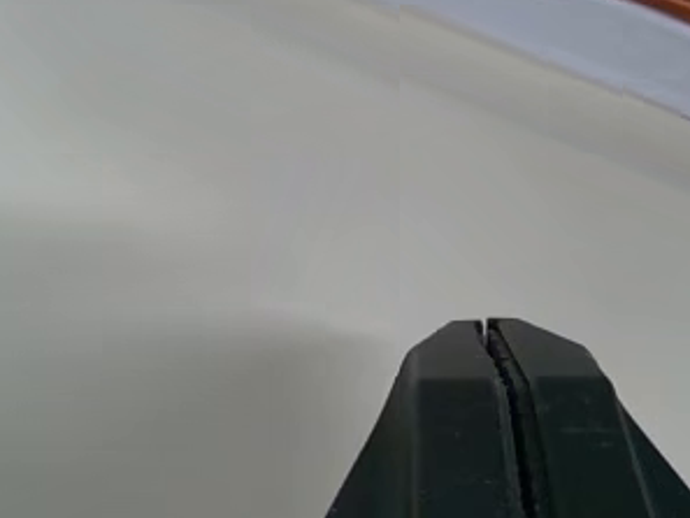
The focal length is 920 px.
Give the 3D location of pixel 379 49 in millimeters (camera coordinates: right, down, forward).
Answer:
(7, -43, 190)

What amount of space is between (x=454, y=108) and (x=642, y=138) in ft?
0.130

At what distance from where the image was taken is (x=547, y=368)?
3.01 inches

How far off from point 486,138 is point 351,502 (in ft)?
0.394

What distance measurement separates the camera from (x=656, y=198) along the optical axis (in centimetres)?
17.7

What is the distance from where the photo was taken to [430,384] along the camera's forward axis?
75mm

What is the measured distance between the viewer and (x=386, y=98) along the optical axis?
0.598 ft

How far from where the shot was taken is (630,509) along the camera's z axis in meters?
0.063

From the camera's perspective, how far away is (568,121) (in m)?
0.185

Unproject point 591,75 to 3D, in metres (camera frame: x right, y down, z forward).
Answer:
(0.052, -0.039, 0.192)

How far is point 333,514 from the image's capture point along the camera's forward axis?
0.070 meters

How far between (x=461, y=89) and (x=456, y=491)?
133 millimetres

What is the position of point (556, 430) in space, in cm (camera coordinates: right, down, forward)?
(1.6, 1.3, 6.9)

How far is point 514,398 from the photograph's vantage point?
0.073 metres

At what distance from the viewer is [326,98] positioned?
180mm
